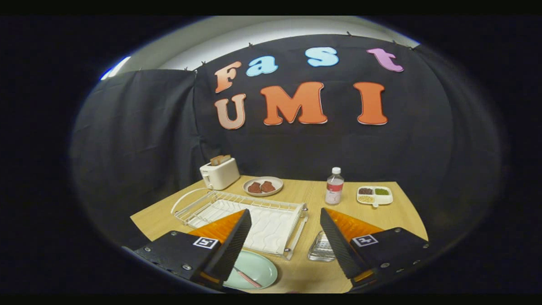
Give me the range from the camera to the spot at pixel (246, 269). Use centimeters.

25.3 centimeters.

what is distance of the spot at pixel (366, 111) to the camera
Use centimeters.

The camera is 56.9 centimeters from the spot at pixel (366, 111).

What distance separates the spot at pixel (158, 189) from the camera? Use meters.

The camera is 0.870 meters from the spot at pixel (158, 189).

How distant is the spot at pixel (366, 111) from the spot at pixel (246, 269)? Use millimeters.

It's about 822 millimeters.

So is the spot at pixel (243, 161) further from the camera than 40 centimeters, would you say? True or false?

True.

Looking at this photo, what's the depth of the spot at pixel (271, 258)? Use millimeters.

About 305 millimeters.

